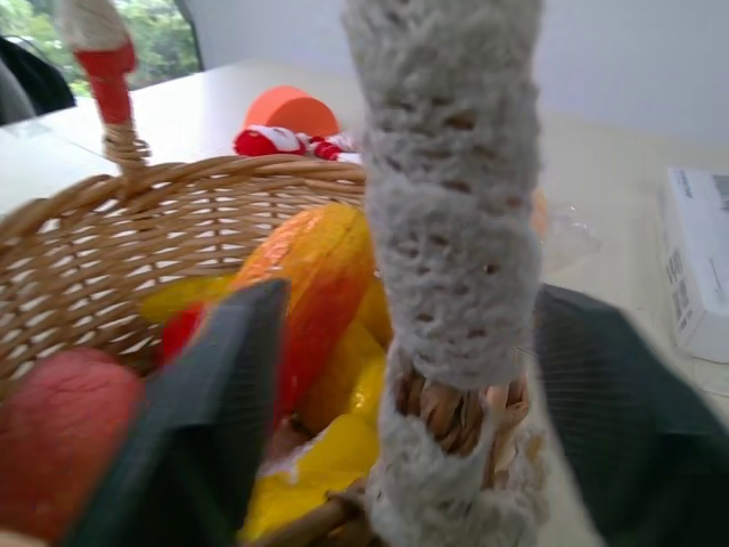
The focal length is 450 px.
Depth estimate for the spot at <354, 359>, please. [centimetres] Roughly 18.7 centimetres.
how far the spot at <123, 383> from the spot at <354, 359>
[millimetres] Roughly 90 millimetres.
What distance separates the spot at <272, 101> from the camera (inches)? Roughly 18.9 inches.
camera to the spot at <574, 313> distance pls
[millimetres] Roughly 81 millimetres.
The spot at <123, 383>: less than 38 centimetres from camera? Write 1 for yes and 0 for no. 1
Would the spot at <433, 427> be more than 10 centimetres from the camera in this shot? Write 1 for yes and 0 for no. 0
